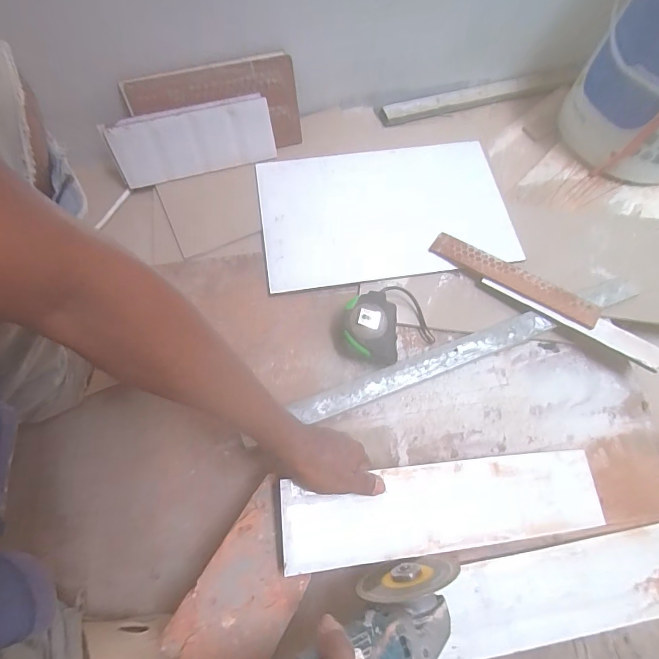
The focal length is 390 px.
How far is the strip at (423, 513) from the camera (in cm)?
43.9
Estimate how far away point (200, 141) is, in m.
0.619
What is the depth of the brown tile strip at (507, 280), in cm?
56.1
